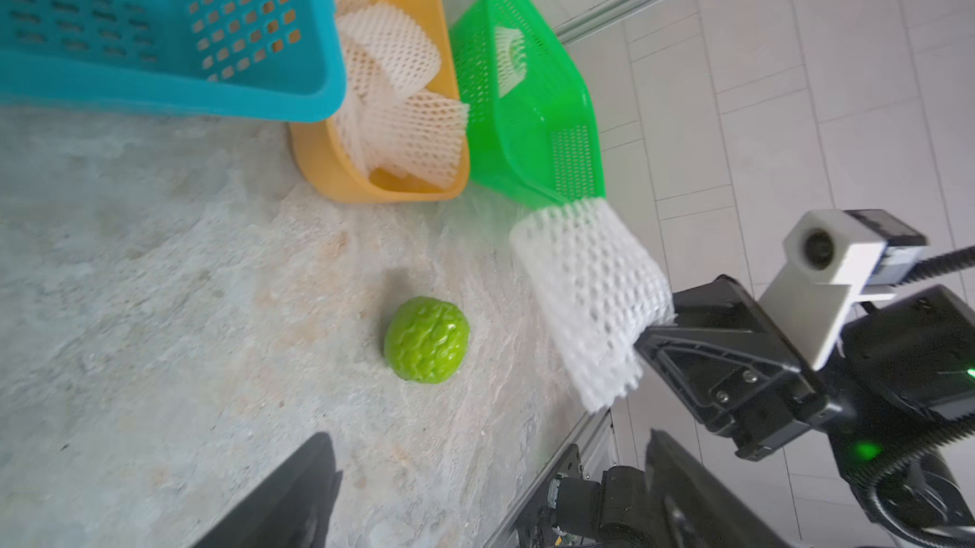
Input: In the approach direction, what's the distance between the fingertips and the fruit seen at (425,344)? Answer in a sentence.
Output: The along-axis distance from the fingertips to the fruit seen at (425,344) works out to 17 centimetres.
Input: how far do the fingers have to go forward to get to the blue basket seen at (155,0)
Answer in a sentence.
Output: The axial distance from the jaws to the blue basket seen at (155,0) is 20 centimetres.
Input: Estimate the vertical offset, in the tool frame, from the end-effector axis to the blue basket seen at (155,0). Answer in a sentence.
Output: The up/down move of the end effector in its own frame that lines it up with the blue basket seen at (155,0) is 10 centimetres up.
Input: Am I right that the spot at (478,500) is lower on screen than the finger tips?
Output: Yes.
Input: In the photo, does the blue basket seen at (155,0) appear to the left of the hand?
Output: yes
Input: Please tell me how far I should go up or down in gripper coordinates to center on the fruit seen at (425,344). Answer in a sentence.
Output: The gripper's vertical error to the fruit seen at (425,344), expressed in its own frame, is 12 centimetres down.
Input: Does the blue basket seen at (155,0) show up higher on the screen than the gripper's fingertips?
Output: Yes.
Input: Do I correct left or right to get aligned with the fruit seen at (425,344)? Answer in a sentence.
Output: Relative to the gripper, the fruit seen at (425,344) is on the left.
